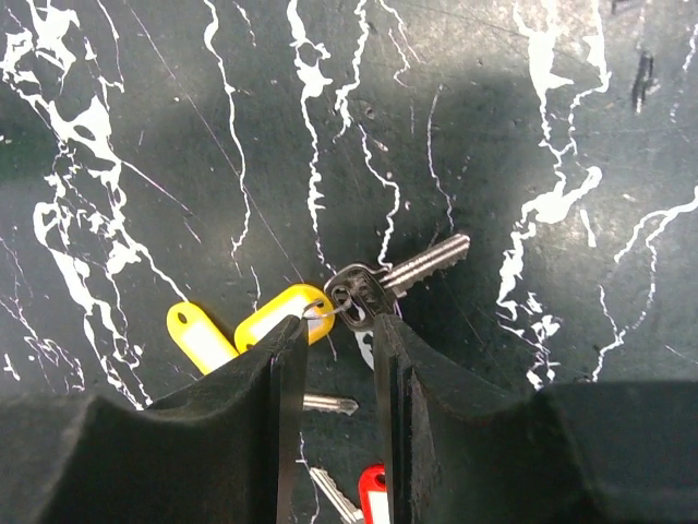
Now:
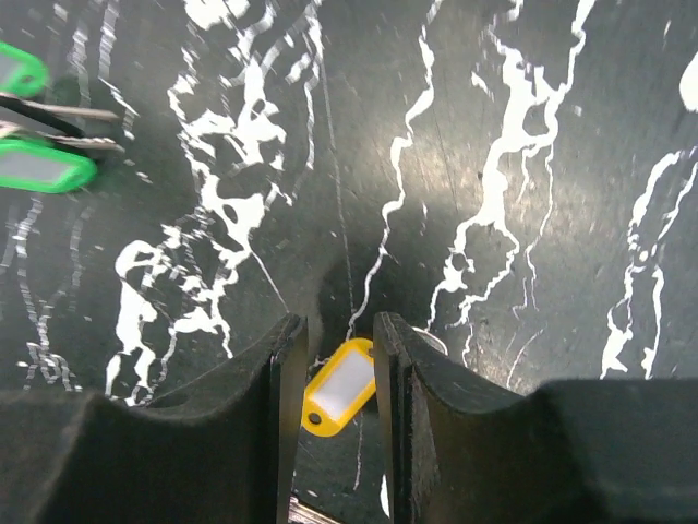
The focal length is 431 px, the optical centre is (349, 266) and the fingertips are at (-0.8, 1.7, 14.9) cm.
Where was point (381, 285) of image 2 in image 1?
[246, 129]
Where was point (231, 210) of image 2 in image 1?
[83, 128]
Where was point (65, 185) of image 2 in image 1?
out of view
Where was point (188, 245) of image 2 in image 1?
[72, 186]
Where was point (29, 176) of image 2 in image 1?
out of view
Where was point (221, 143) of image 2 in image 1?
[35, 62]
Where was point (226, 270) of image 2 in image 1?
[114, 193]
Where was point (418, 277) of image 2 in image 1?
[277, 98]
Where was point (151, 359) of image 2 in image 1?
[108, 310]
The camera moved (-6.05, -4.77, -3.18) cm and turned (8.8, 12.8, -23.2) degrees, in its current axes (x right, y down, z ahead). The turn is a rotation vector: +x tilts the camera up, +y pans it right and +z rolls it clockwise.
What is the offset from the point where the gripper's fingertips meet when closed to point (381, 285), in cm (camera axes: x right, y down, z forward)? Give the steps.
In image 1: (246, 129)
Lens distortion: small
With the camera's turn undone = (246, 129) rotated by (-8.8, -12.8, 23.2) degrees = (199, 142)
Disparity in x = 199 - 381 = -182 px
Pixels from centre = 199 - 349 = -150 px
Depth = (focal length * move right - pixels from centre * move ahead) / disparity = (431 * (-6.05) - (-150) * (-3.18)) / (-182) = (-2607.55 - 477) / (-182) = -3084.55 / (-182) = 16.9 cm
Right of the camera = (x - centre x) * depth / focal length = (381 - 349) * 16.9 / 431 = 1.3 cm
Down from the camera = (y - centre y) * depth / focal length = (285 - 266) * 16.9 / 431 = 0.7 cm
From the fingertips = (right, down, depth) - fingertips = (1.3, 0.7, 16.9) - (-0.8, 1.7, 14.9) = (2.1, -1.0, 2.0) cm
Would closing now pinch that exact spot? no
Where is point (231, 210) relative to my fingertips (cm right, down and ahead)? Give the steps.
In image 1: (83, 128)
Lens distortion: small
With the camera's turn undone = (83, 128) rotated by (-8.8, -12.8, 23.2) degrees = (28, 59)
Disparity in x = 28 - 231 = -203 px
Pixels from centre = 28 - 349 = -321 px
Depth = (focal length * move right - pixels from centre * move ahead) / disparity = (431 * (-6.05) - (-321) * (-3.18)) / (-203) = (-2607.55 - 1020.78) / (-203) = -3628.33 / (-203) = 17.9 cm
Right of the camera = (x - centre x) * depth / focal length = (231 - 349) * 17.9 / 431 = -4.9 cm
Down from the camera = (y - centre y) * depth / focal length = (210 - 266) * 17.9 / 431 = -2.3 cm
From the fingertips = (right, down, depth) - fingertips = (-4.9, -2.3, 17.9) - (-0.8, 1.7, 14.9) = (-4.1, -4.0, 3.0) cm
Would closing now pinch that exact spot? no
